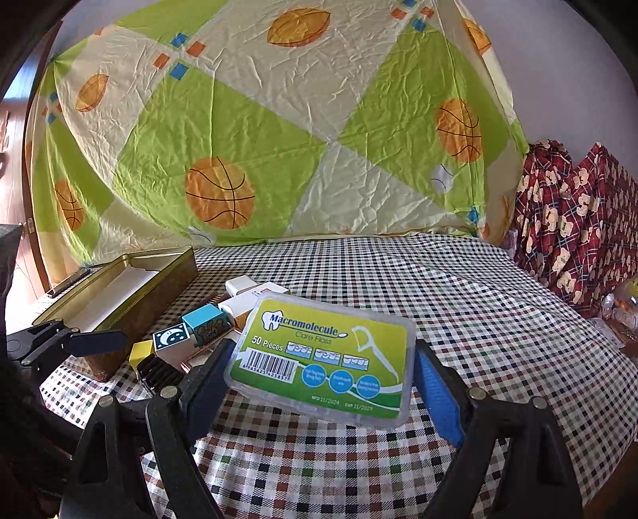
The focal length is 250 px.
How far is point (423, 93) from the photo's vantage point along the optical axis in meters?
0.39

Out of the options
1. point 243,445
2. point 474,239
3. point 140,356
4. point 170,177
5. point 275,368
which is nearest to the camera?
point 275,368

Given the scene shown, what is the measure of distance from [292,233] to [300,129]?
217 mm

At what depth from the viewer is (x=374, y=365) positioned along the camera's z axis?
0.303 feet

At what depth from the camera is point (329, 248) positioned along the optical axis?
48.1cm

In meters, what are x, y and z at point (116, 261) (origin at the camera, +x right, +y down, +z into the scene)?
(-0.422, -0.027, 0.371)

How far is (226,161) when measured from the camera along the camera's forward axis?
42.6 centimetres

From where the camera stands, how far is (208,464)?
0.372 feet

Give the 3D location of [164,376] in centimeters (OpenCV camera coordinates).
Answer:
(-11.1, 7.2, 13.5)

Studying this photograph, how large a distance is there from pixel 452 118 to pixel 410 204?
0.789 feet

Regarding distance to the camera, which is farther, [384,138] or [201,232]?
[201,232]

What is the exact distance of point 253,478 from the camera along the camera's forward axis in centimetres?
10.8

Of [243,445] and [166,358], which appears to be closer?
[243,445]

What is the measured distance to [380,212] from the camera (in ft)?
1.64

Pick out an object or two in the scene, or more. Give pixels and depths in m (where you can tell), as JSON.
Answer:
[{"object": "checked tablecloth", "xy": [478, 303], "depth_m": 0.274}, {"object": "clear plastic floss box", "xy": [319, 355]}]

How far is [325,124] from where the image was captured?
41.7 centimetres

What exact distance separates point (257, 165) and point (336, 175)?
0.16m

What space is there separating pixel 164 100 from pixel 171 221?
0.29m
